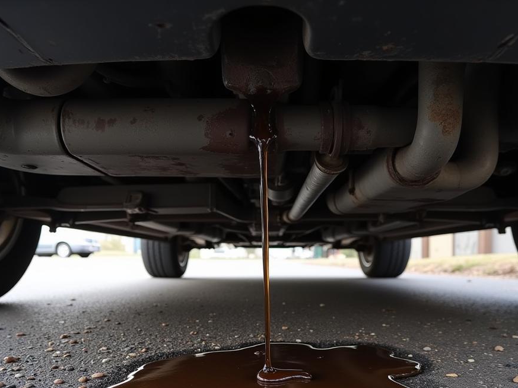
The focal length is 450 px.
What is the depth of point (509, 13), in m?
0.351
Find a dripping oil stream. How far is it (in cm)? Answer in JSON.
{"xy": [265, 149], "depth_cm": 51.9}
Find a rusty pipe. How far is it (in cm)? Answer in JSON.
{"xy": [449, 177], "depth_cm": 58.8}
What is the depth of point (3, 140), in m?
0.527
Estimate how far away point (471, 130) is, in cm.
55.8
